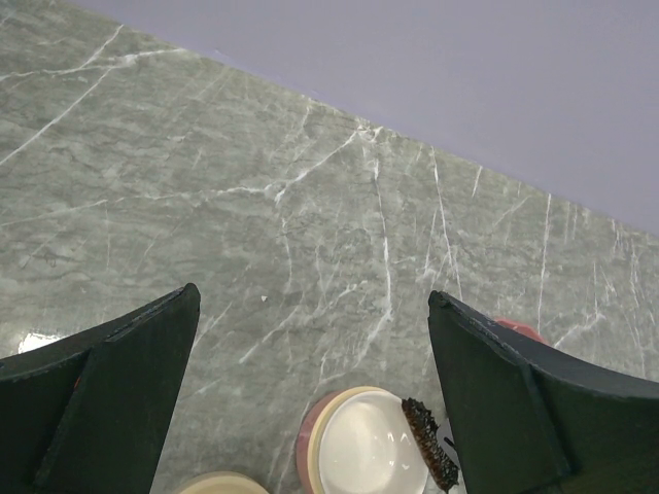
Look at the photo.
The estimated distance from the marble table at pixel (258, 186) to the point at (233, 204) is 3.8 centimetres.
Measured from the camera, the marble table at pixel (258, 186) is 44.7 centimetres away.
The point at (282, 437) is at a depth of 37.2 centimetres.
